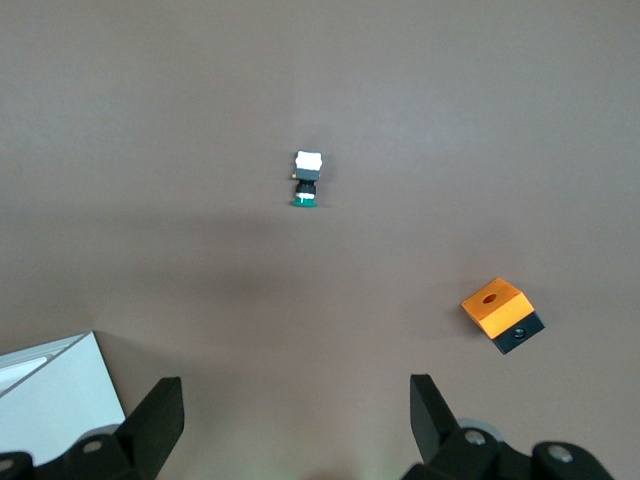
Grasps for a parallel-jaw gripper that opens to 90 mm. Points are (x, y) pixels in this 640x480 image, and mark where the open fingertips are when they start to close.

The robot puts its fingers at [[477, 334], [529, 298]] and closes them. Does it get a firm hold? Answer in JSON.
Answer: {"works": true}

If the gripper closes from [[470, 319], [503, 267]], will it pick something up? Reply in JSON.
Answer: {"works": false, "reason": "slips"}

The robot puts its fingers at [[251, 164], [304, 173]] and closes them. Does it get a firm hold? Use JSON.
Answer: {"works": false, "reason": "finger_hits_object"}

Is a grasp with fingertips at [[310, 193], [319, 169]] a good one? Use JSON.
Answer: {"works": false, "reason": "too_narrow"}

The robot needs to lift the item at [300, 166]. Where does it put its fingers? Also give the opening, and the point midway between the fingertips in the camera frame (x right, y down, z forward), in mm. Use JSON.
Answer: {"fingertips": [[298, 209], [309, 148]], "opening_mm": 90, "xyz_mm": [-27, -91, 562]}

